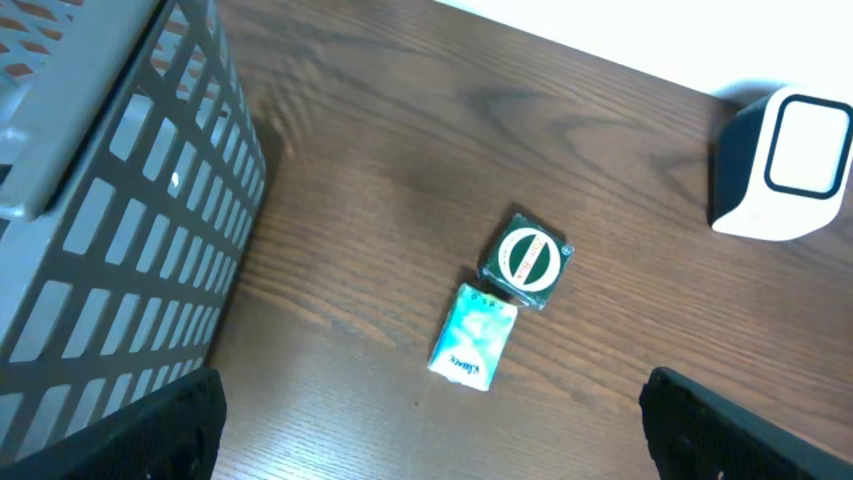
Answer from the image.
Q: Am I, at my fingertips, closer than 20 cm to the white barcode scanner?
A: no
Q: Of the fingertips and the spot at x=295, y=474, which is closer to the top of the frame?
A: the fingertips
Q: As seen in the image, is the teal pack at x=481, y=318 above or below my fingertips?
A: above
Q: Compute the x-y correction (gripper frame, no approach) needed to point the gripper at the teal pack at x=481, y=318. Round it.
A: 4 cm right, then 14 cm down
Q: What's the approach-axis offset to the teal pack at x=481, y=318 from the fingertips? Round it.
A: roughly 22 cm
